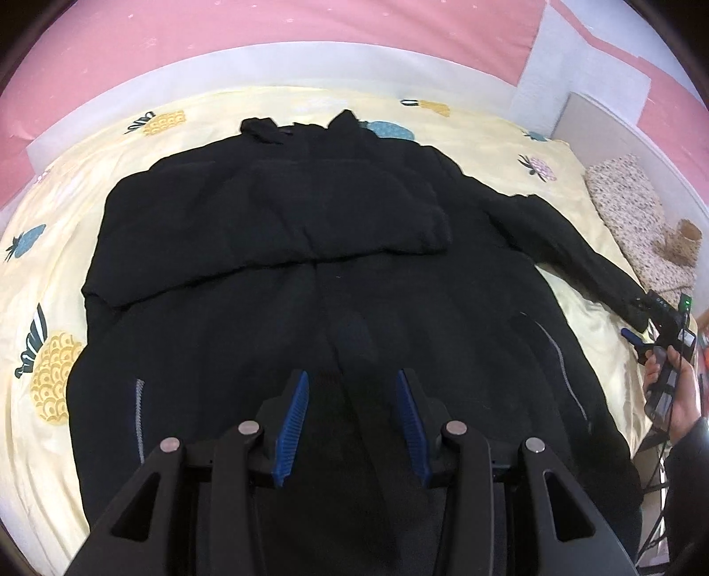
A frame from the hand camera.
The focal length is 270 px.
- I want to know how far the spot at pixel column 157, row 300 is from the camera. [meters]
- About 0.187 meters.
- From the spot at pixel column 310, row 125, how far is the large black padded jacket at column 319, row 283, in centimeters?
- About 30.8 centimeters.
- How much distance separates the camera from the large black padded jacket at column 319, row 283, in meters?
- About 0.217 meters.
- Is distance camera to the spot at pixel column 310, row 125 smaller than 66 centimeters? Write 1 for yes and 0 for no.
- 1
